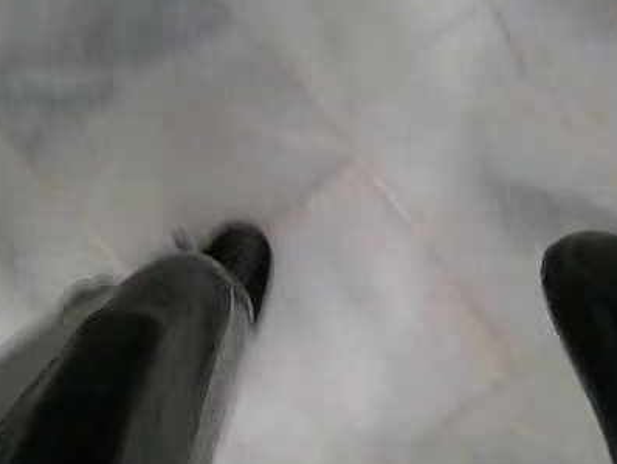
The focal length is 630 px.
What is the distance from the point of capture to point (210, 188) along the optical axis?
0.619 m

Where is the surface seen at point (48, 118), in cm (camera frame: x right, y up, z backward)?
(-24.8, 10.7, -60.3)

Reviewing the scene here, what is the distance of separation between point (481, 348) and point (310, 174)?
255 millimetres

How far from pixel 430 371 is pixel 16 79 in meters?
0.497

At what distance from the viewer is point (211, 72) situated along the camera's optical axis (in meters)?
0.603

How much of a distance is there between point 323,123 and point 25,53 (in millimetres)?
286

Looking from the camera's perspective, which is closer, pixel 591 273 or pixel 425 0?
pixel 591 273

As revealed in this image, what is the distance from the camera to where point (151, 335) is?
73mm

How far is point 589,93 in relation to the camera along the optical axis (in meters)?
0.631

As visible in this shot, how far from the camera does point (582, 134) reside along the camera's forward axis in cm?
63.7

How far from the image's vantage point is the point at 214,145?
2.011 ft

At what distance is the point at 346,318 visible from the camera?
2.108ft

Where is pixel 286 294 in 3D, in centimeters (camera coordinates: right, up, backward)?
(-2.4, -6.3, -63.6)

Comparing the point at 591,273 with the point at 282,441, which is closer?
the point at 591,273

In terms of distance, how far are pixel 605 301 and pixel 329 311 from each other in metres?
0.559

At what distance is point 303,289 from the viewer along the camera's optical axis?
0.636 meters

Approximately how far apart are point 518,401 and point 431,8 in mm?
412

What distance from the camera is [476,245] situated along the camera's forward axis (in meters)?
0.644

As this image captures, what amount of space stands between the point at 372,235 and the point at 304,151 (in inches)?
4.25

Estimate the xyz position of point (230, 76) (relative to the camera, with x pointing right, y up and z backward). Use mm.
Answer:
(-75, 147, -605)

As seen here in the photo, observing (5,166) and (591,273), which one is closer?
(591,273)
